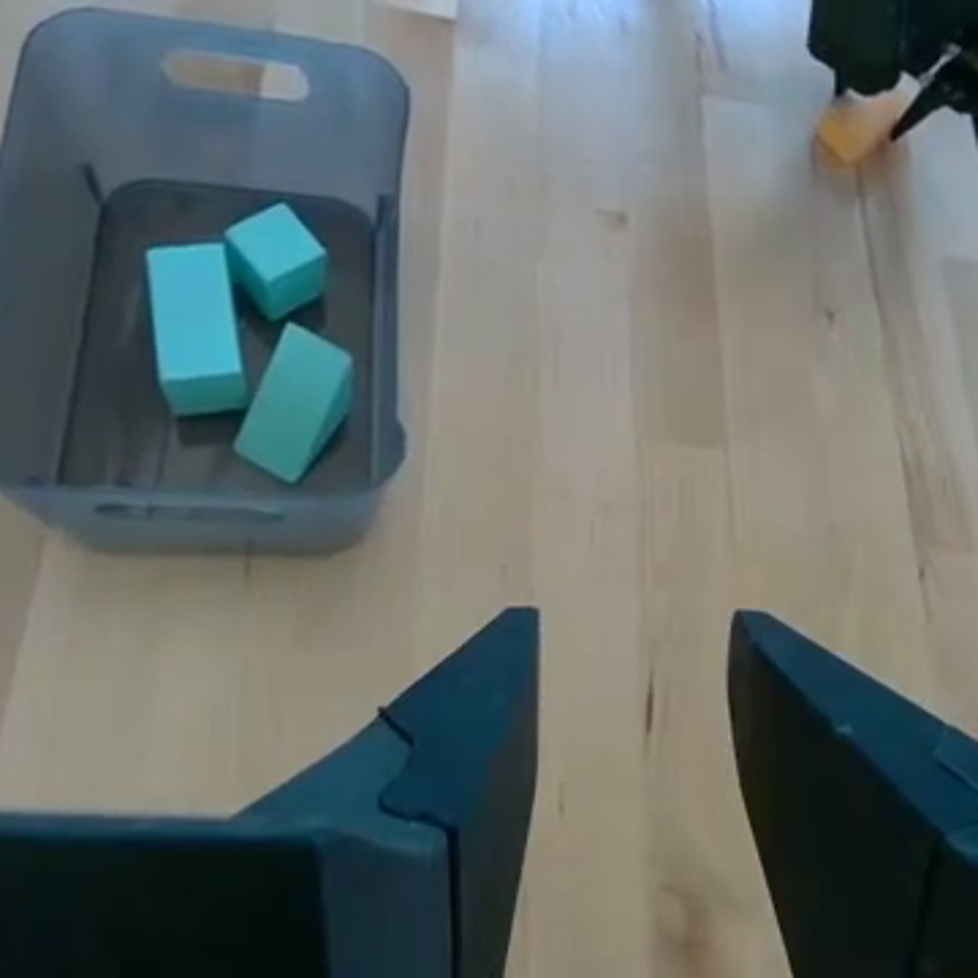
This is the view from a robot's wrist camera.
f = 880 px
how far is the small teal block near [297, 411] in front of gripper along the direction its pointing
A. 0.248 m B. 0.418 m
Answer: A. 0.248 m
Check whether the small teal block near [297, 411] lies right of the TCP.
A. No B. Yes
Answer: A. No
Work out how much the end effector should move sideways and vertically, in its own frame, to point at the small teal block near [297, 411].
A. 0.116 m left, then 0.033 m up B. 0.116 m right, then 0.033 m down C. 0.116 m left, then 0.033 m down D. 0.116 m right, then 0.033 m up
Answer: C. 0.116 m left, then 0.033 m down
